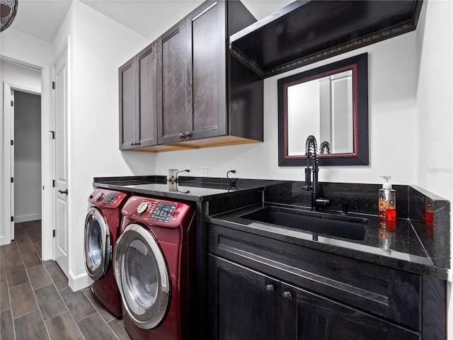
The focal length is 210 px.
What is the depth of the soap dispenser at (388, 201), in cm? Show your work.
Edge pixels: (387, 175), (386, 220)
True size ≈ 23.1 cm
Size in pixels = √((387 − 386)² + (220 − 175)²) = 45 px
Depth = focal length × true size / size in pixels = 210 × 23.1 / 45 = 107.8 cm
